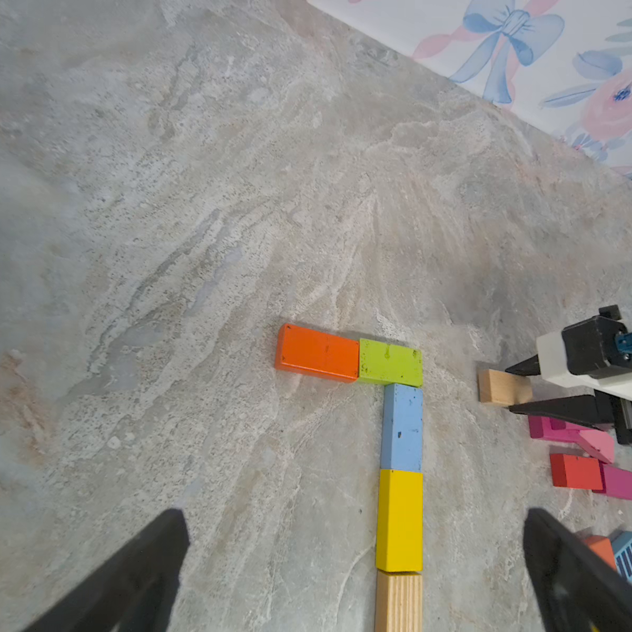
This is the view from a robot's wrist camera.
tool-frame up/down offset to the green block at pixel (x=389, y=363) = Down 6.8 cm.
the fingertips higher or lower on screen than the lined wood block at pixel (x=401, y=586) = Higher.
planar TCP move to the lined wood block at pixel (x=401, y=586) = Right 3.0 cm, down 16.7 cm.
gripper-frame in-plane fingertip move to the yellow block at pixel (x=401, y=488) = Right 3.3 cm, down 13.0 cm.
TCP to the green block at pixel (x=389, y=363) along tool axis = 17.8 cm.
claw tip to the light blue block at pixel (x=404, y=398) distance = 19.0 cm.
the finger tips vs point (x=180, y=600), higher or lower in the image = Higher.
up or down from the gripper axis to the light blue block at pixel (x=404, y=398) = Down.
